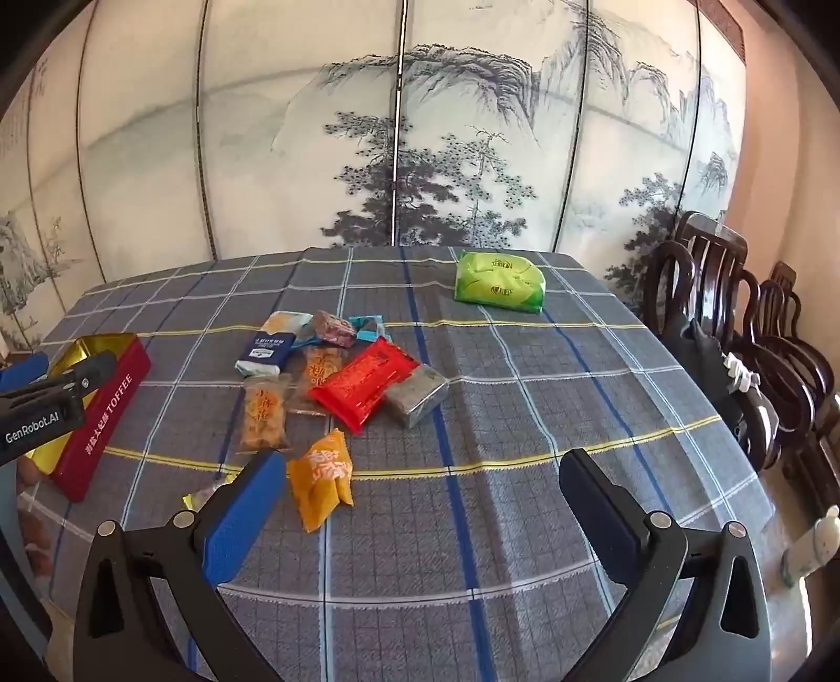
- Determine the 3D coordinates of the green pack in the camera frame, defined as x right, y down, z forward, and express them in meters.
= [0.122, -0.111, 0.486]
